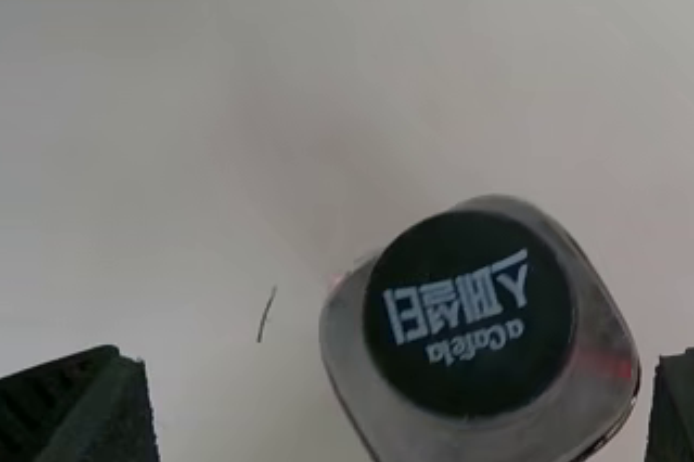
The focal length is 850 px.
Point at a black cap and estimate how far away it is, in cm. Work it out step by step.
Location: (469, 298)
Edges: (365, 314), (573, 314)
Size in pixels = 573 − 365 = 208 px
True size ≈ 3.6 cm
Distance = focal length × true size / size in pixels = 850 × 3.6 / 208 = 14.7 cm
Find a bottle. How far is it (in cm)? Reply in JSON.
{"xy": [480, 352], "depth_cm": 14.5}
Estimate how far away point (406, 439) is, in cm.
15.0
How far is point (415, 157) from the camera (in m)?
0.33
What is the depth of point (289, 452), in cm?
30.9
